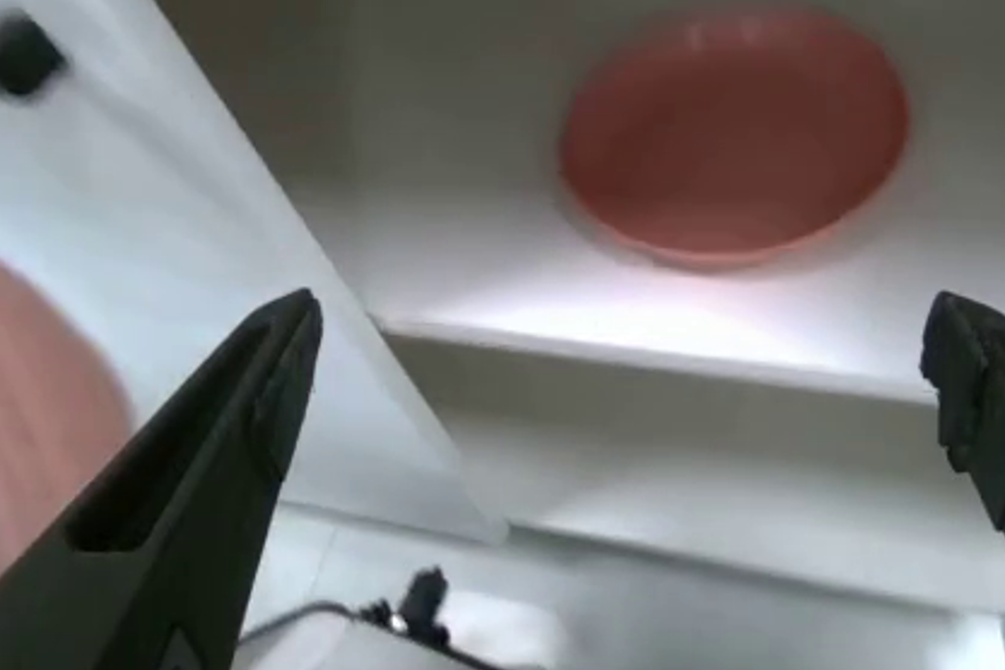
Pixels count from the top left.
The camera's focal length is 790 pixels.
estimated width of the red plate located at (733, 138) (centimetres) ... 16
